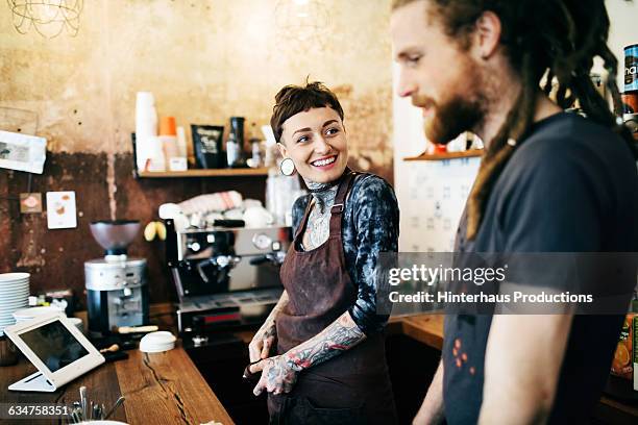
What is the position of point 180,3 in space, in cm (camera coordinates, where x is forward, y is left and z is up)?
(303, 79, 120)

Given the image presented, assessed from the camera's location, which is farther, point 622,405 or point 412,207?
point 412,207

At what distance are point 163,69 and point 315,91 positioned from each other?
154 cm

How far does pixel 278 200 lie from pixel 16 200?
4.55 feet

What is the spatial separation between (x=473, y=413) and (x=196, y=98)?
2.63m

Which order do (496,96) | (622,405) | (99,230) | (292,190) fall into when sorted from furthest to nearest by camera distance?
(292,190), (99,230), (622,405), (496,96)

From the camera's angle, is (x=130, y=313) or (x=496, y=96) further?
(x=130, y=313)

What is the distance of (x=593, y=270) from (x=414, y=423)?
567mm

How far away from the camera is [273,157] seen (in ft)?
10.1

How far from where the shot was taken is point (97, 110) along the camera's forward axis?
2.90 metres

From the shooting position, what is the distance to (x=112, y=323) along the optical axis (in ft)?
8.04

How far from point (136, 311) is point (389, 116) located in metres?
2.07

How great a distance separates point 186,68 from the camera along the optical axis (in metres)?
3.07

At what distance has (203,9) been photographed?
308cm

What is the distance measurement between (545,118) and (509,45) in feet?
0.40

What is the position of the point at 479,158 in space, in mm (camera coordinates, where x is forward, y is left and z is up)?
(2814, -853, 286)

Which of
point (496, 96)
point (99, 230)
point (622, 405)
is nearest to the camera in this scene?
point (496, 96)

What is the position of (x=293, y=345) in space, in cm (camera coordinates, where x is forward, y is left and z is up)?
(179, 9, -45)

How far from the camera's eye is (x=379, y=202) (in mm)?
1614

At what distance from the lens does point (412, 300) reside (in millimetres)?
2961

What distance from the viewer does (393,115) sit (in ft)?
11.8

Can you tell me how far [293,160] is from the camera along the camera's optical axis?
1834 millimetres

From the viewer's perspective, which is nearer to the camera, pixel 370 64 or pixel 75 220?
pixel 75 220
